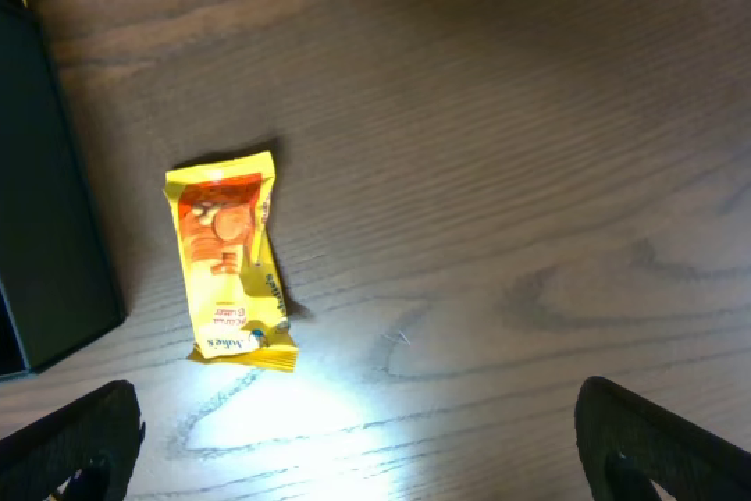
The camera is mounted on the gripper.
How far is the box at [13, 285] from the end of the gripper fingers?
0.179 meters
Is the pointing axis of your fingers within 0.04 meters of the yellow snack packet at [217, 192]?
no
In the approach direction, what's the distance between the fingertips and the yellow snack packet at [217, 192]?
0.163 meters
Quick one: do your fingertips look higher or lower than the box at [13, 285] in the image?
lower
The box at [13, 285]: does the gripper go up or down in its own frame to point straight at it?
down
